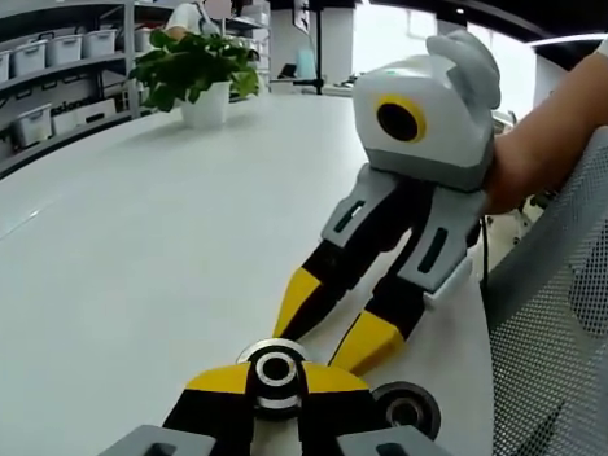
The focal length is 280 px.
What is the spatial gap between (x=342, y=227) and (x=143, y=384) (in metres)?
0.152

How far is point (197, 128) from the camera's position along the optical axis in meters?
0.689

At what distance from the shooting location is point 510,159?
152 millimetres

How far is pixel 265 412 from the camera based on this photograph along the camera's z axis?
108 millimetres

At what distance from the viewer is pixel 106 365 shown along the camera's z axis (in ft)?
0.397

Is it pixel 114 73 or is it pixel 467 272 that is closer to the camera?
pixel 467 272

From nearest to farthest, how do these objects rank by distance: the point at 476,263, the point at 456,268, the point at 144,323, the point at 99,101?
the point at 456,268, the point at 144,323, the point at 476,263, the point at 99,101

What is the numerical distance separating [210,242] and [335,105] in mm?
1119

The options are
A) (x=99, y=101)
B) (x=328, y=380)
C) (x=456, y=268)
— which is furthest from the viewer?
(x=99, y=101)

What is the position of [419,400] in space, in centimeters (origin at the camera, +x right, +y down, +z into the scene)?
(5.7, 8.2, 10.4)

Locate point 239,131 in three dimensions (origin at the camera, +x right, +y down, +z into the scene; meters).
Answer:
(-0.156, -0.239, 0.633)

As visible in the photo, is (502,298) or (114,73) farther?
(114,73)

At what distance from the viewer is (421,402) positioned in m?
0.103

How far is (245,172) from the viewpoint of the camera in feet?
1.270

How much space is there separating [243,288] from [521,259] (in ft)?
0.777

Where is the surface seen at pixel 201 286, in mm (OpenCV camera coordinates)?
(-76, 43, 190)

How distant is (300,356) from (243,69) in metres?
0.719

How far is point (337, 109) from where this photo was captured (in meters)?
1.053

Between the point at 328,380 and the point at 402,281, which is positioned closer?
the point at 328,380

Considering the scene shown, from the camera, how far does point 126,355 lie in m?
0.131

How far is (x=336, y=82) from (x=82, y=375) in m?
5.630

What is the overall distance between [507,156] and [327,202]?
201 mm

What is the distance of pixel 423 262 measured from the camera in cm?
12.5
